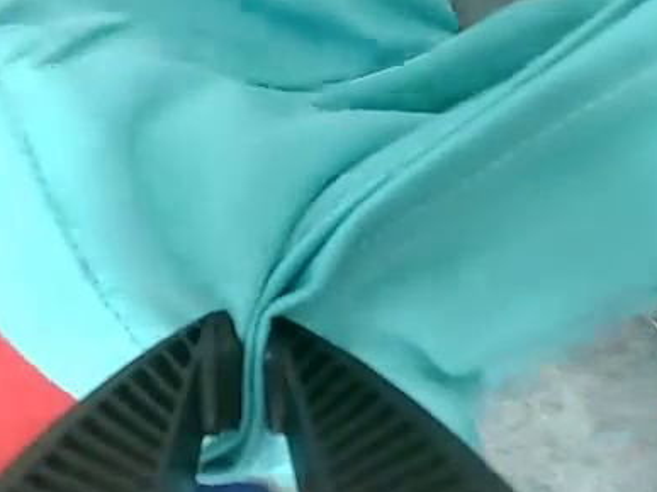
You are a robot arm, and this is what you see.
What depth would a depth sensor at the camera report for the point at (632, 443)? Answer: 25.1 cm.
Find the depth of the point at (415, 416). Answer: 10.6 cm.
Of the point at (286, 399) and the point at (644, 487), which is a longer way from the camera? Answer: The point at (644, 487).
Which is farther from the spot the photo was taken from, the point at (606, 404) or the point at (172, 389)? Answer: The point at (606, 404).
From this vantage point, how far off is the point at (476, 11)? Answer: 22.5 cm.
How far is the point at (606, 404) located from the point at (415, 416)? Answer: 16.5 cm.
